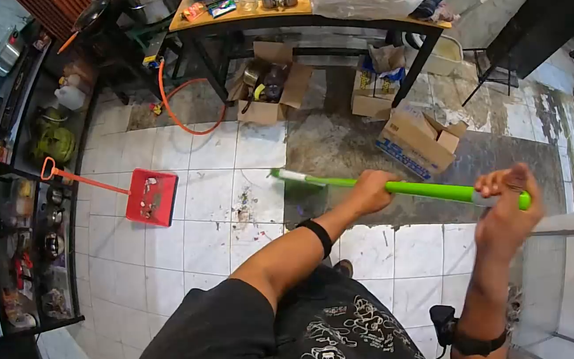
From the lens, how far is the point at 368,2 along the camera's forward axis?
0.69 meters

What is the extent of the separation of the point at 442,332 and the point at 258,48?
1.45 m

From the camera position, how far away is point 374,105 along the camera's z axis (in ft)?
4.47

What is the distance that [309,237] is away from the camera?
0.43m

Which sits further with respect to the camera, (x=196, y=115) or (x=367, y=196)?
(x=196, y=115)

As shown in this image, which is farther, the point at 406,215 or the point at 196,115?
the point at 196,115

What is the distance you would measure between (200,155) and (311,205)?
0.72m

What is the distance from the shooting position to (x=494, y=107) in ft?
4.76

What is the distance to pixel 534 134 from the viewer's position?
1.36 m

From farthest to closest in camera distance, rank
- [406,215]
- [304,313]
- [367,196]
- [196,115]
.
[196,115] > [406,215] > [367,196] > [304,313]

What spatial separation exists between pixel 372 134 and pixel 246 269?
1297 mm

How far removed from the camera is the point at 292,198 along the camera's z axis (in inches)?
57.74

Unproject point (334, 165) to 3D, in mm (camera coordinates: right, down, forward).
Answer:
(258, -76, 1448)

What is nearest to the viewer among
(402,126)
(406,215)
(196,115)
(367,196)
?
(367,196)

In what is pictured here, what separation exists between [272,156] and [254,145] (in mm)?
127

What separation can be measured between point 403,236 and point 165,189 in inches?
55.73

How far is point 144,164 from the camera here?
1.60m

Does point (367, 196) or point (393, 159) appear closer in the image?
point (367, 196)

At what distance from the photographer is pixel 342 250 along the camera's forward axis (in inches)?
54.60

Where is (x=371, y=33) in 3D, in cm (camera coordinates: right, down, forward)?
(59.6, -112.4, 176.5)

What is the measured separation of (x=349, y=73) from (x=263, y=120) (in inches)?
24.82

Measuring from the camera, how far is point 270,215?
1.44 meters

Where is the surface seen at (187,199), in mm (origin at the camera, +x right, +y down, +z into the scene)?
(-583, 105, 1510)
